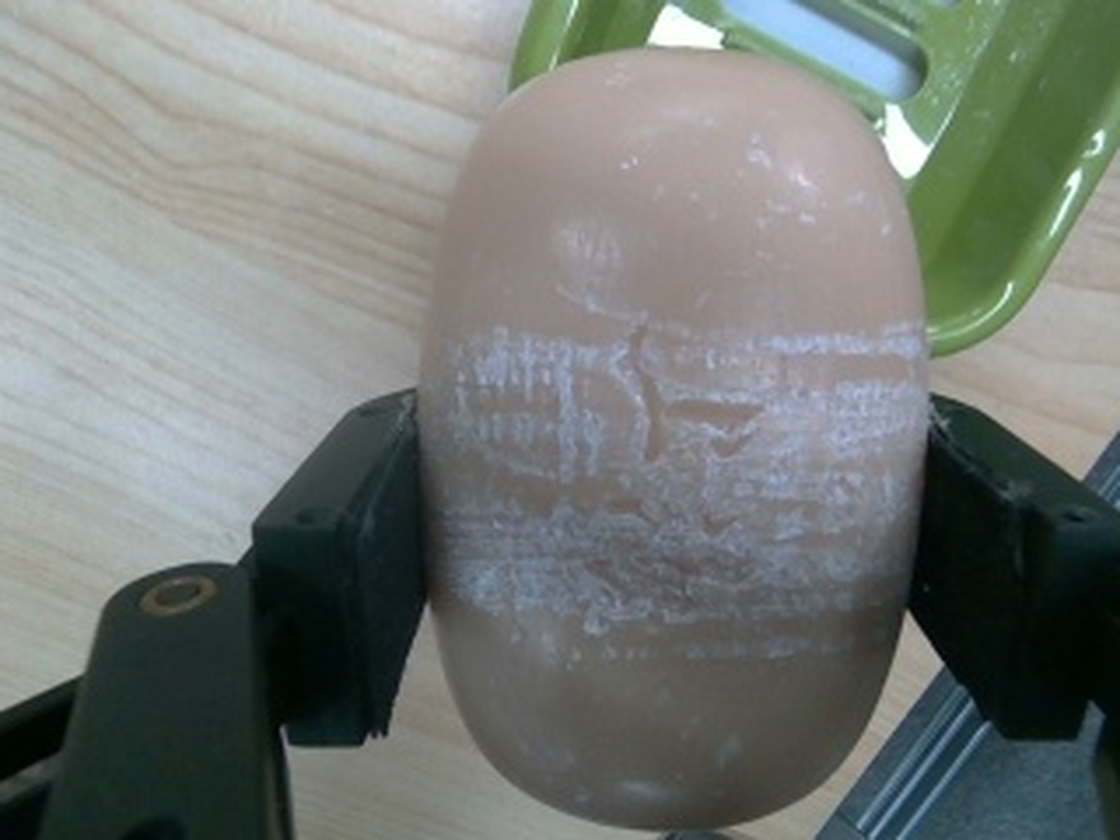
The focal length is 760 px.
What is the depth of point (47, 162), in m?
0.14
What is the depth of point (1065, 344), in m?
0.17
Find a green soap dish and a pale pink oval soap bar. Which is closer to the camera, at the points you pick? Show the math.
Green soap dish: pixel (999, 85), depth ≈ 14.2 cm
Pale pink oval soap bar: pixel (673, 400), depth ≈ 6.9 cm
Compare the depths: 6.9 < 14.2
Answer: pale pink oval soap bar
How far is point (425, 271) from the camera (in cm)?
15.4
